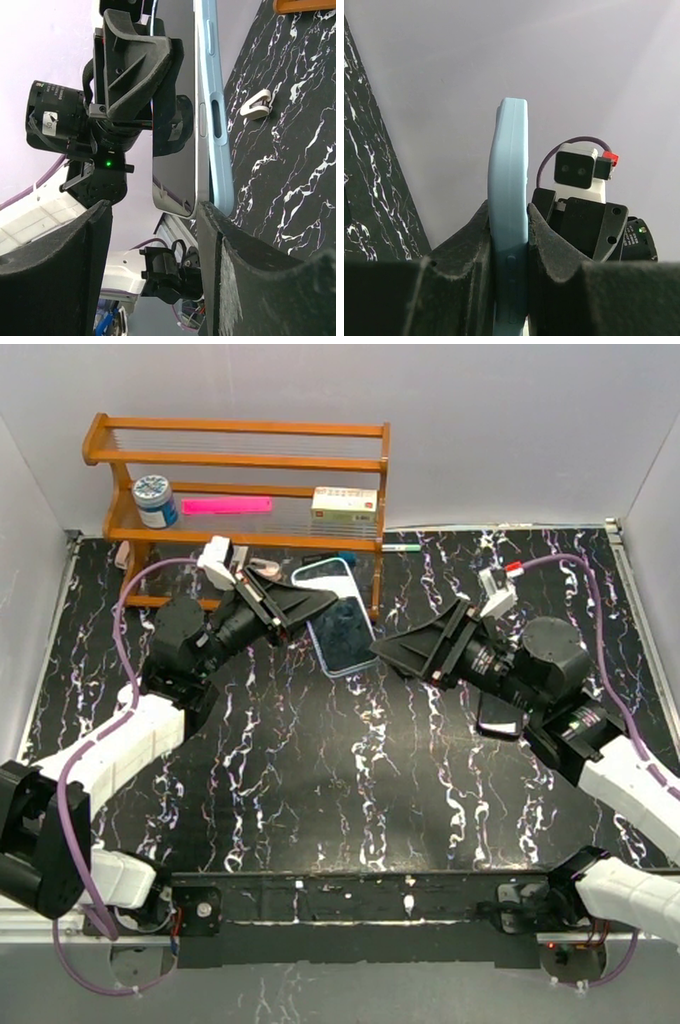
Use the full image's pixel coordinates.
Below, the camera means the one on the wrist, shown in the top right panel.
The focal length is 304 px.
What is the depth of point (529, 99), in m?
0.721
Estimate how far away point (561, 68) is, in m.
0.699
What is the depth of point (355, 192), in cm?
53.3
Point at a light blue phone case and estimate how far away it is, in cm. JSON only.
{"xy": [508, 210], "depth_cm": 9.6}
